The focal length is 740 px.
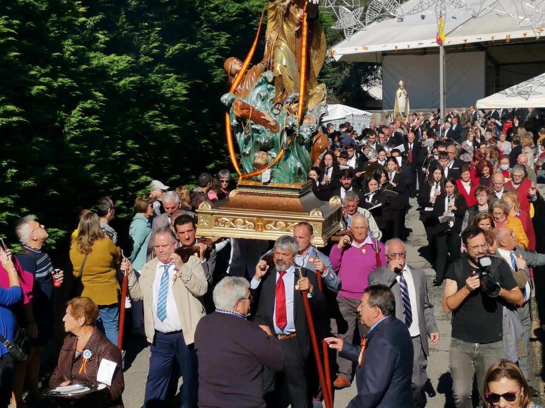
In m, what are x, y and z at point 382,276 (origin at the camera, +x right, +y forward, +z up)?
(0.94, 6.36, -0.63)

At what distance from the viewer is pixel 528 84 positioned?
619 inches

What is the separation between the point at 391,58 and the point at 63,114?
3075 centimetres

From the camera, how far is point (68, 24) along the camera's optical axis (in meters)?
9.37

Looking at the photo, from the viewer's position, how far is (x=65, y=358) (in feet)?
16.6

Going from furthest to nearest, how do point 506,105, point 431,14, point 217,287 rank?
point 431,14
point 506,105
point 217,287

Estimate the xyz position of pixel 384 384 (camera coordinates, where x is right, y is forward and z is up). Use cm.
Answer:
(71, 463, -113)

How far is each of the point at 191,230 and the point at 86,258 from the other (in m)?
1.22

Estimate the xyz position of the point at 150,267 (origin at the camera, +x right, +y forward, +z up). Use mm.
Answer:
(-1119, 6830, -583)

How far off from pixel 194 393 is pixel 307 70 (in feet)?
16.7

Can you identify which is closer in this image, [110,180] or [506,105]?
[110,180]

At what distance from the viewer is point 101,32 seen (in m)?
10.2

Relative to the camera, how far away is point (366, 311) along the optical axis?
4779mm

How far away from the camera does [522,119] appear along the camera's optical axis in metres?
28.0

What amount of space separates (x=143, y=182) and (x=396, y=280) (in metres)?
5.60

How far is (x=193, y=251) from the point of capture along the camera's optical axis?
7290 millimetres

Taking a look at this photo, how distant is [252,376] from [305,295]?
180cm

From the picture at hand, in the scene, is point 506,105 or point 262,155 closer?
point 262,155

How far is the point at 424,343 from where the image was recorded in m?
6.51

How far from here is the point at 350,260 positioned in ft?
25.3

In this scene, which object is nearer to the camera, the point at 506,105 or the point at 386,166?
the point at 386,166

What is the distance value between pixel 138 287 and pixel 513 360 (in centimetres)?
336

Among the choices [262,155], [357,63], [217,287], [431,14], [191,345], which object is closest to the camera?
[217,287]
